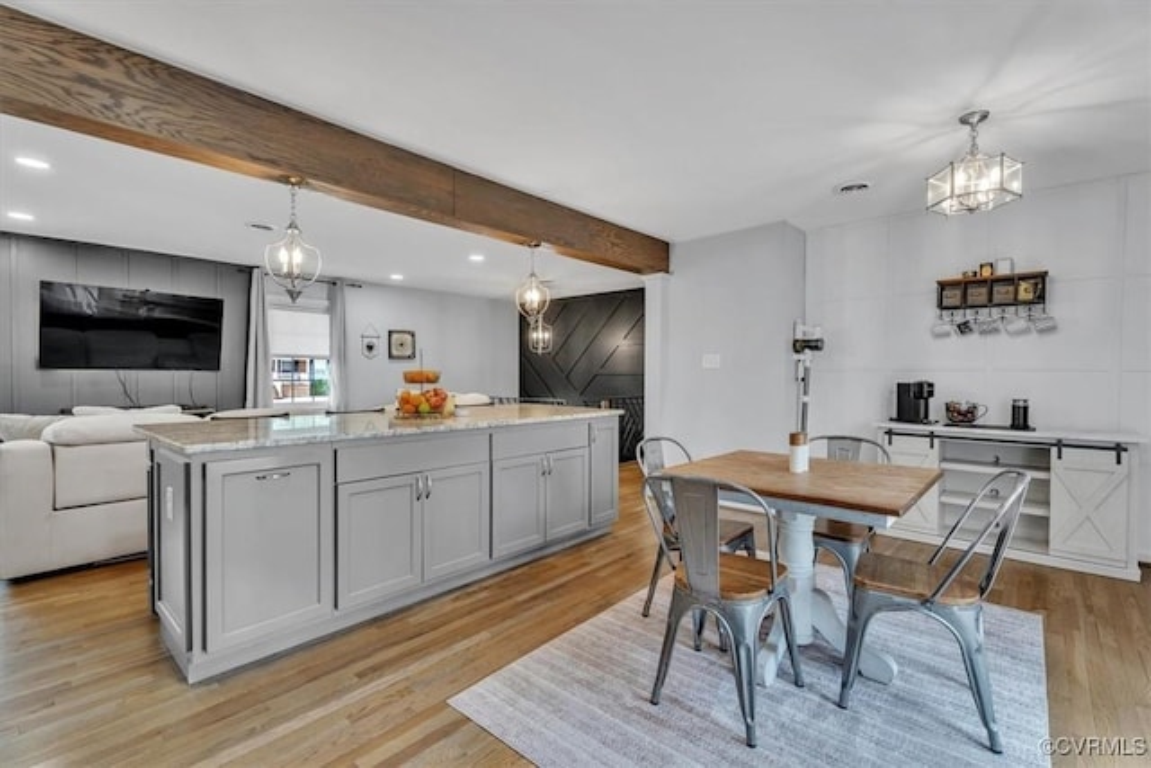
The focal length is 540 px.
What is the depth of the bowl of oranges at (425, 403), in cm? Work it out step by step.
Edge pixels: (395, 405), (455, 402)
True size ≈ 39.2 cm
Size in pixels = √((455 − 395)² + (405 − 402)²) = 60 px
Depth = focal length × true size / size in pixels = 540 × 39.2 / 60 = 352.8 cm
